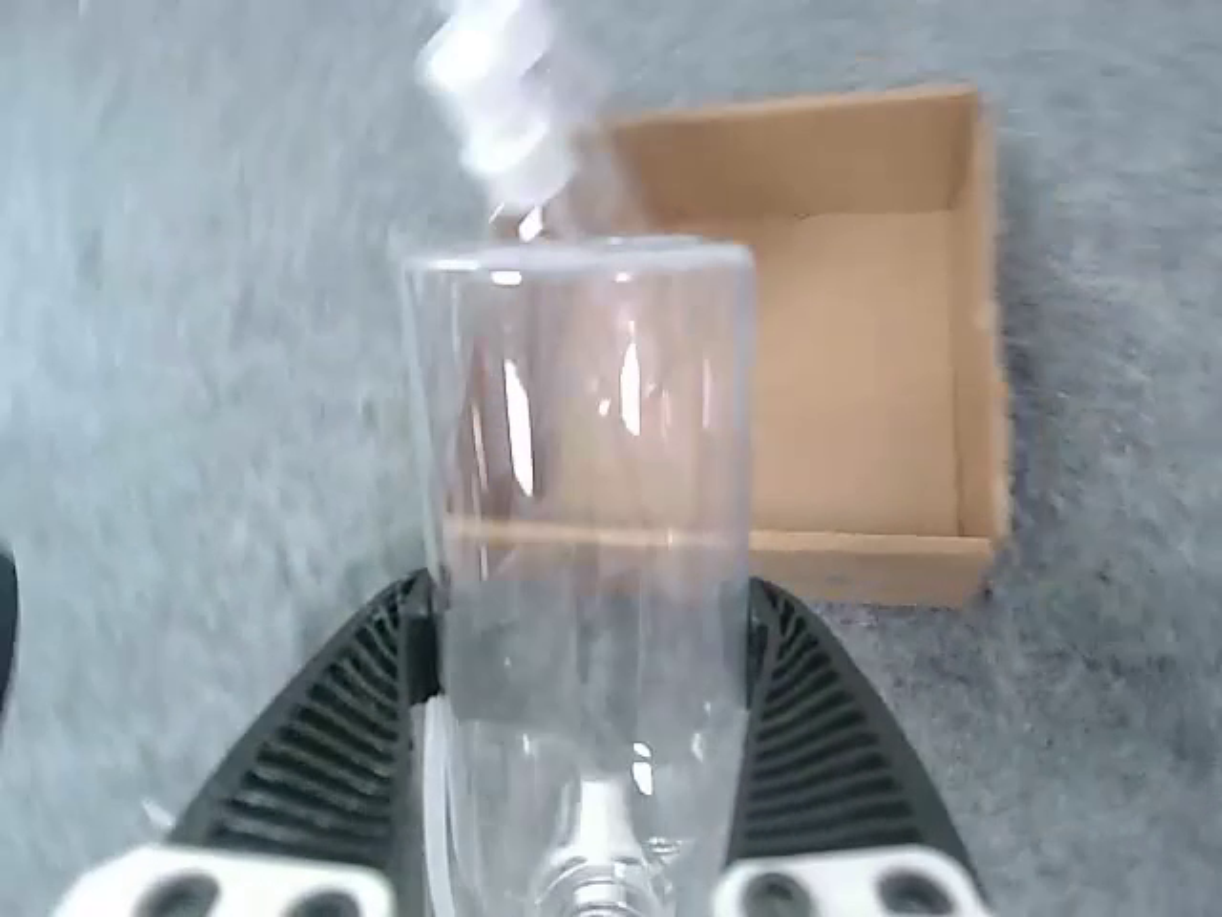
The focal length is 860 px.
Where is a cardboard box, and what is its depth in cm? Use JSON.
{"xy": [860, 362], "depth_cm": 30.9}
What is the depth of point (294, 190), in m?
0.445
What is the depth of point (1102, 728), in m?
0.241
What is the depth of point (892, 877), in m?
0.078
